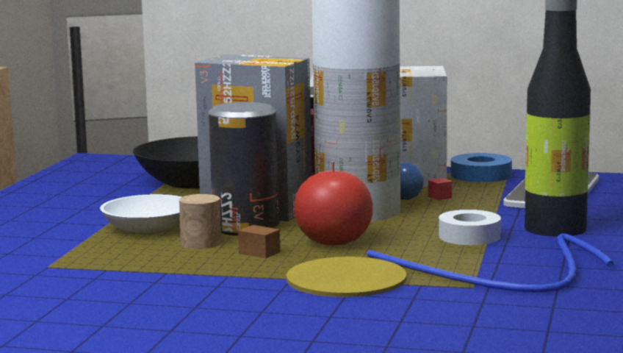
Input: What length does the can at pixel [245, 165] have in millimetres? Roughly is fine. Don't use digits.
Output: one hundred twenty-two millimetres
Input: Is the breadth of the can at pixel [245, 165] smaller than 32 millimetres?
Output: no
Input: check: width of the block at pixel [258, 241] < 80 millimetres?
Output: yes
Input: Quick one: depth of the can at pixel [245, 165] in millimetres? Roughly is fine. Don't use digits.
Output: one thousand two hundred thirty-five millimetres
Input: Depth of the coaster from the viewer in millimetres? Roughly is fine. Don't use digits.
Output: one thousand one hundred seven millimetres
